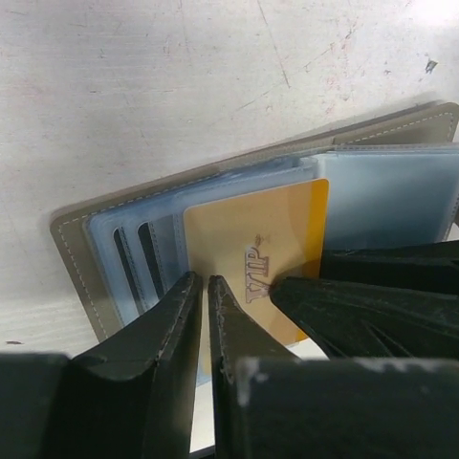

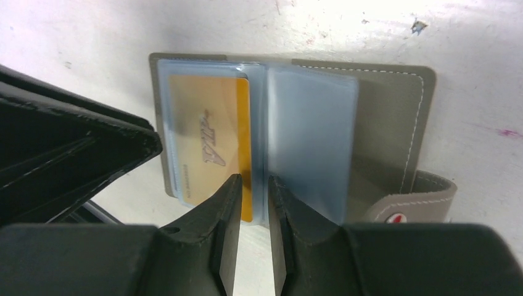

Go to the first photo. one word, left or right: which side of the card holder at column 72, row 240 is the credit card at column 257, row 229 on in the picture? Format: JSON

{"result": "right"}

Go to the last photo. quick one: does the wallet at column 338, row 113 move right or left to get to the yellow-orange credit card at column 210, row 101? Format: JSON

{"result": "left"}

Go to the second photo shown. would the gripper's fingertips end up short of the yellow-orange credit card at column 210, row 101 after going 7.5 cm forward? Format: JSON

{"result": false}

